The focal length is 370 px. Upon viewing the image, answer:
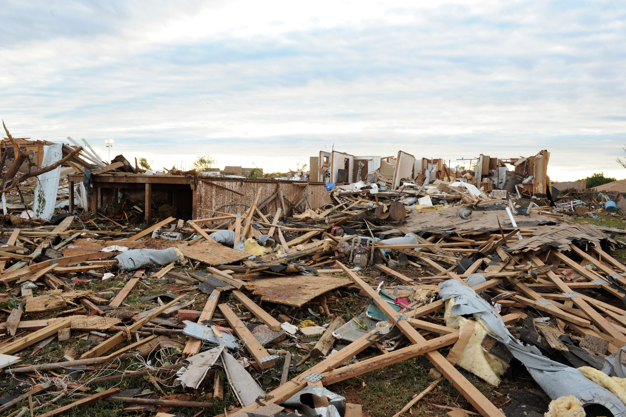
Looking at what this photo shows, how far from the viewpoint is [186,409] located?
3434mm

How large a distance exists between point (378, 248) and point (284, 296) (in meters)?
3.39

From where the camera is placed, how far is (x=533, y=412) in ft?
11.3

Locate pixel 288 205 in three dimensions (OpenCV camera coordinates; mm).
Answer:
(-1001, -143, 15336)

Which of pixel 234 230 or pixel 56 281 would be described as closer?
pixel 56 281

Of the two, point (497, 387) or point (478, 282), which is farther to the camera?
point (478, 282)

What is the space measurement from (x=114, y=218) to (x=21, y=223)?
268 cm

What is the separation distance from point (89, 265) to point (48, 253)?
1.10 m

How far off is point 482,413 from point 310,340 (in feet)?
7.16

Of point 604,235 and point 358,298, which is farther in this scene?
point 604,235

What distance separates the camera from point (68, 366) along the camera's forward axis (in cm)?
394

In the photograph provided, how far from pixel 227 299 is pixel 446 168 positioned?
72.9ft

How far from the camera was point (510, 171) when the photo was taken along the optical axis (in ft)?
79.0

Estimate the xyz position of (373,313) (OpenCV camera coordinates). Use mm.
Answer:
(870, 1513, 5367)

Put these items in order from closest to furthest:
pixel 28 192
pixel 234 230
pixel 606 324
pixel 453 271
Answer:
pixel 606 324
pixel 453 271
pixel 234 230
pixel 28 192

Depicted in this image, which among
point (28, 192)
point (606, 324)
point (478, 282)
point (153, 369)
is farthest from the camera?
point (28, 192)

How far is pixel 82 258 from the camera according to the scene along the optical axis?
307 inches

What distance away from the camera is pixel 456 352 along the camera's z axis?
4254mm

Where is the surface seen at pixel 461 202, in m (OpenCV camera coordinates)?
(6.52, -0.27, 16.31)

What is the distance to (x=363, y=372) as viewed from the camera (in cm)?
393

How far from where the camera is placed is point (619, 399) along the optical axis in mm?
3098

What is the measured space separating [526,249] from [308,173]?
2105 cm

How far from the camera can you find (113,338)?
438cm
